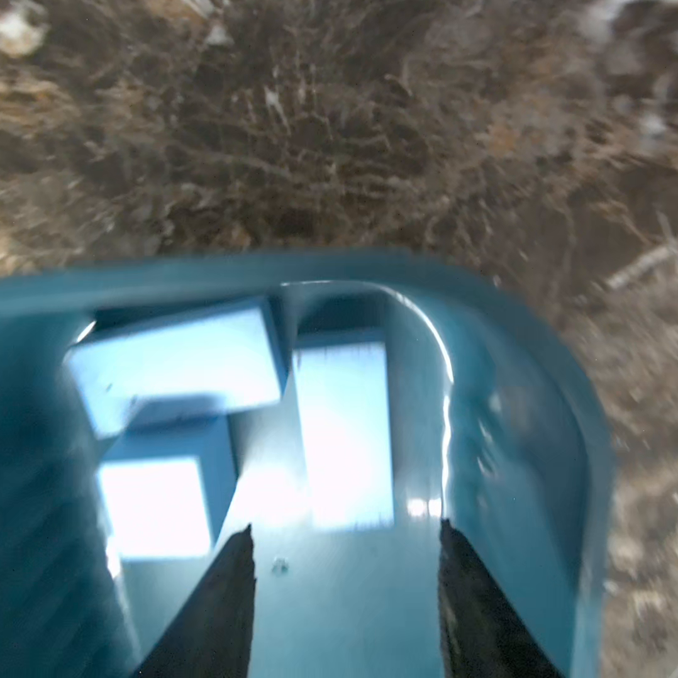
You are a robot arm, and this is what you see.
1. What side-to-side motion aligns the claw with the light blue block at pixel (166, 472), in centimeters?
Roughly 5 cm to the left.
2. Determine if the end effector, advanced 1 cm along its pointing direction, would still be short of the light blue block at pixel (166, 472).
yes
